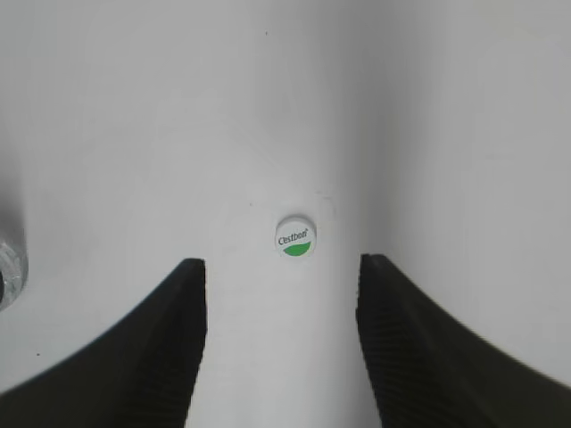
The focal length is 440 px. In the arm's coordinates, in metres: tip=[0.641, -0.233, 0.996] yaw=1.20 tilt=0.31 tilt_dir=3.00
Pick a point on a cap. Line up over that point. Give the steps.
Cap: pixel (294, 234)
Going straight down, the gripper lands at: (298, 197)
Offset right in the image: about -0.002 m
Offset up in the image: about -0.028 m
Image right, in the arm's axes = (cos(yaw), sin(yaw)) = (cos(1.20), sin(1.20)) = (0.362, 0.932)
Image up, in the arm's axes = (-sin(yaw), cos(yaw)) = (-0.932, 0.362)
Move = offset right * image right + offset up * image up = -0.002 * (0.362, 0.932) + (-0.028) * (-0.932, 0.362) = (0.025, -0.012) m
Target = tip + move = (0.641, -0.233) + (0.025, -0.012) = (0.666, -0.245) m
Length of the move = sqrt(0.025^2 + (-0.012)^2) = 0.028 m
Lined up before the move (within 0.02 m)? 0.028 >= 0.02, so no
